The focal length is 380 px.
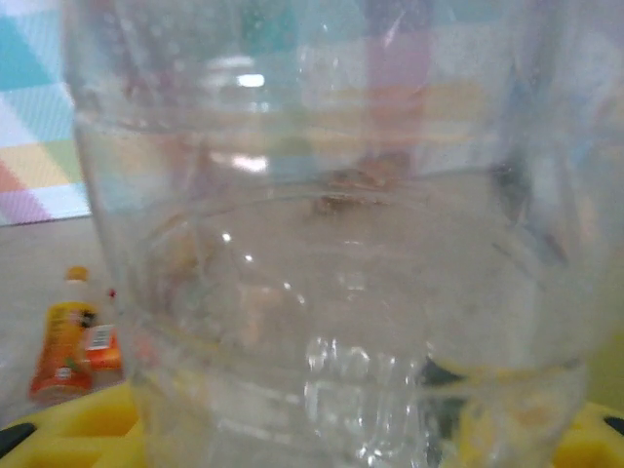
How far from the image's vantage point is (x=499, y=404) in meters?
0.069

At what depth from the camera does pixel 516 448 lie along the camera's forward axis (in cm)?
5.5

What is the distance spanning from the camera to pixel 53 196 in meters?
0.699

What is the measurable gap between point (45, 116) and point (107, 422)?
2.166 feet

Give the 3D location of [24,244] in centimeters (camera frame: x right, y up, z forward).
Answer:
(-52.7, -1.7, 70.7)

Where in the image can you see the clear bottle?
(331,243)

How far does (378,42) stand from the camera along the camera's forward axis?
310mm

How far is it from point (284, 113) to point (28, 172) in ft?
1.831

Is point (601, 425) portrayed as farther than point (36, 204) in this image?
No

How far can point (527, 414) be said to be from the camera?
0.072m

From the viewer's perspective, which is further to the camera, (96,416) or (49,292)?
(49,292)

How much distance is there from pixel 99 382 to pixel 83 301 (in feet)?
0.390

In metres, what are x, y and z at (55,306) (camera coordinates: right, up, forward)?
(-0.347, -0.098, 0.522)

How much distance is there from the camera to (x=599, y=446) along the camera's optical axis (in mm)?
56

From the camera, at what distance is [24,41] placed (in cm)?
49.7

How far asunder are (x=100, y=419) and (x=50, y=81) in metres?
0.624

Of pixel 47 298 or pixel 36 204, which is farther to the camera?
pixel 36 204

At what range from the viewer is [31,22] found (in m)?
0.481
